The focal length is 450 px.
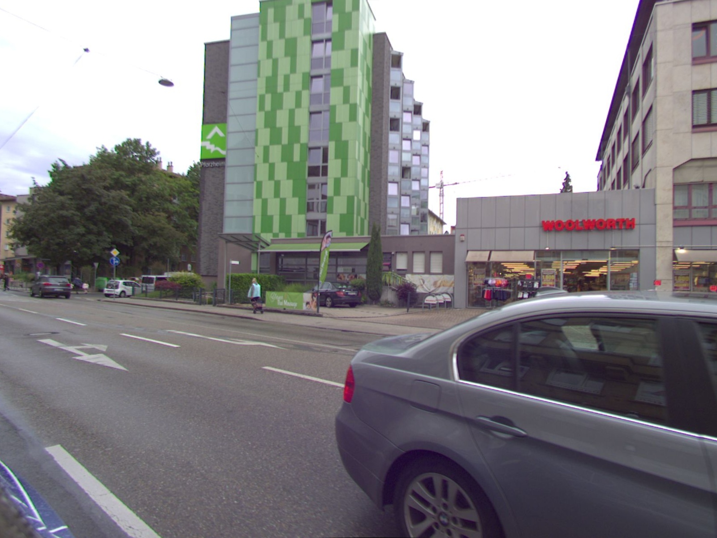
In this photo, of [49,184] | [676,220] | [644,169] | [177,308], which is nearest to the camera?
[676,220]

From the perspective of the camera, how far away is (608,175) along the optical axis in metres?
38.0

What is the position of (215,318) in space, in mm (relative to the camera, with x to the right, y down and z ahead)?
(-6397, 2138, 20315)

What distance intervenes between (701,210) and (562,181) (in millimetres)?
50030

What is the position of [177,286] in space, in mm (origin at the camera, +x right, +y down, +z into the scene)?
(-13494, 1292, 34038)

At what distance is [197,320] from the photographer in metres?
18.0

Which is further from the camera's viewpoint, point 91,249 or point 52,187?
point 52,187

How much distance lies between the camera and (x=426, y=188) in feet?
171

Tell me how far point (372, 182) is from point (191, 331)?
24.8m

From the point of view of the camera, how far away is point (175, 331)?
41.0 ft

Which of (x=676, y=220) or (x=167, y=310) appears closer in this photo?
(x=676, y=220)

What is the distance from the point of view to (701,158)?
19125 millimetres

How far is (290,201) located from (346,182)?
451 centimetres

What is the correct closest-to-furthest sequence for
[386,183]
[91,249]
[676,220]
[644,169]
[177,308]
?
1. [676,220]
2. [644,169]
3. [177,308]
4. [386,183]
5. [91,249]

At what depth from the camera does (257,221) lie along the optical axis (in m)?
34.2

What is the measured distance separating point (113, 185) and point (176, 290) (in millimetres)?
35201

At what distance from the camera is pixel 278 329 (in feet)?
48.3

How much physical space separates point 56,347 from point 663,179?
23.0m

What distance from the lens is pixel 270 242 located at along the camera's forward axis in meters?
31.4

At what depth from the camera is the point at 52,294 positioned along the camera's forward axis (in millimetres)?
32310

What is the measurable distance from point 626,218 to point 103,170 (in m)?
63.6

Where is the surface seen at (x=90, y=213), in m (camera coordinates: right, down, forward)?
(-28.60, -5.78, 48.92)

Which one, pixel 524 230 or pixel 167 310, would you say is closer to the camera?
pixel 524 230
